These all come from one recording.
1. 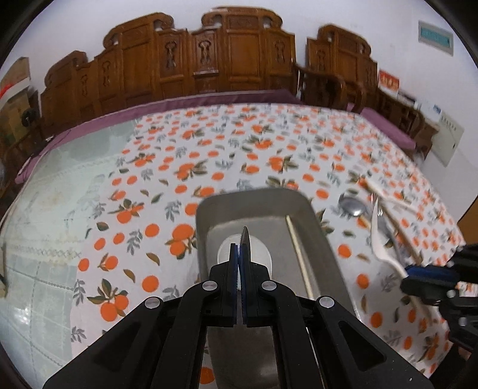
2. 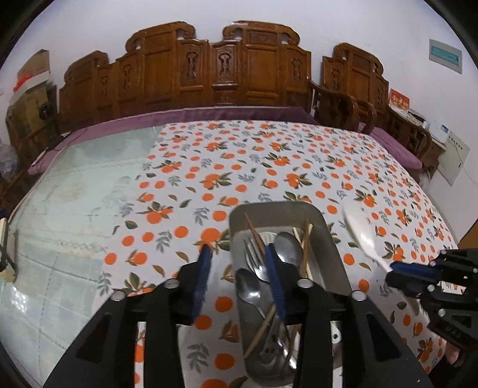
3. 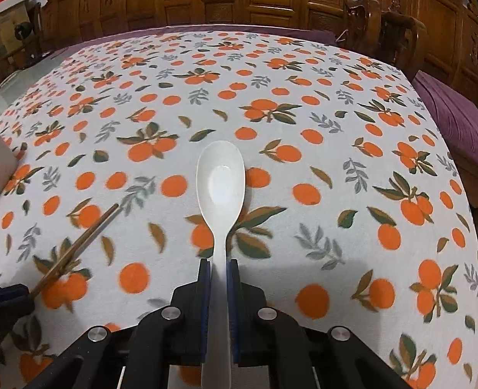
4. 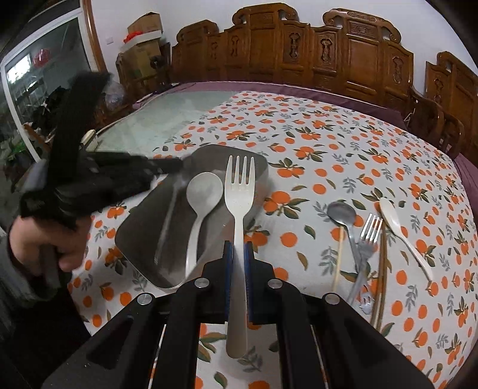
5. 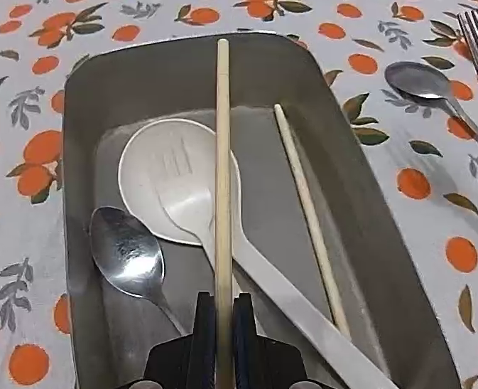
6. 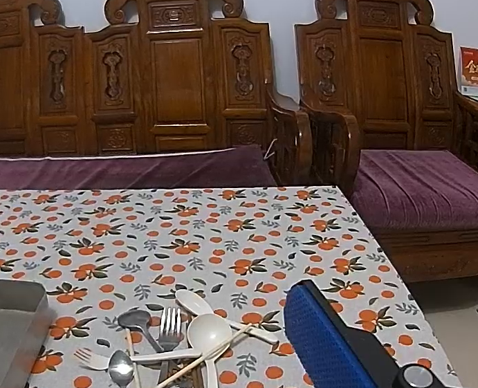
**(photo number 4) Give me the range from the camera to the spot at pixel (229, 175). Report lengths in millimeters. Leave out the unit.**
166

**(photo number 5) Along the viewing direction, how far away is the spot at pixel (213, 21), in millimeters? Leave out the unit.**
311

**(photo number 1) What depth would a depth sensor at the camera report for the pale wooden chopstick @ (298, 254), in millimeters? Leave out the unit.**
201

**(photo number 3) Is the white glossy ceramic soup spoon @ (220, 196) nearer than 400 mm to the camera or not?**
yes

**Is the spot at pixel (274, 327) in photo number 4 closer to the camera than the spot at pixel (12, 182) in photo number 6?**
yes

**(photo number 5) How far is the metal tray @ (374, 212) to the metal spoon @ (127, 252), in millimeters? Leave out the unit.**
106

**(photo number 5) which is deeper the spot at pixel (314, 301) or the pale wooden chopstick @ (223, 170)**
spot at pixel (314, 301)

